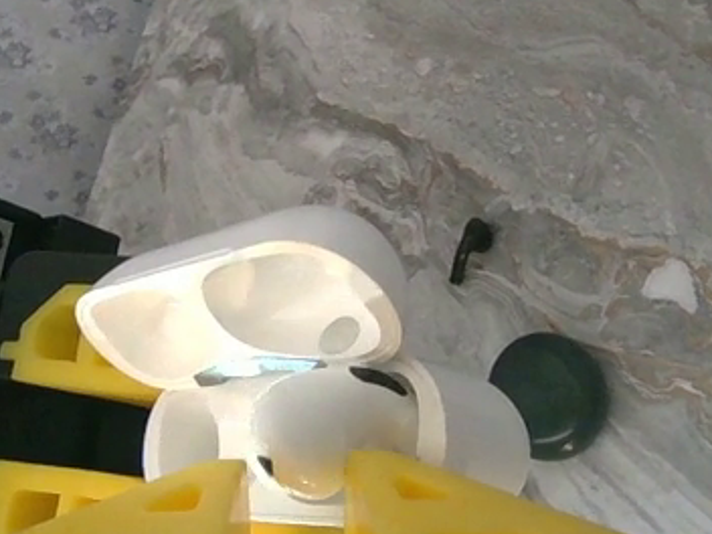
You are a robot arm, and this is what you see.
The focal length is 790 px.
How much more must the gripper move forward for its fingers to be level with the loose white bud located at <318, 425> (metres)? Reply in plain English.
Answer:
The remaining forward travel before the fingers are even with the loose white bud located at <318, 425> is 0.007 metres.
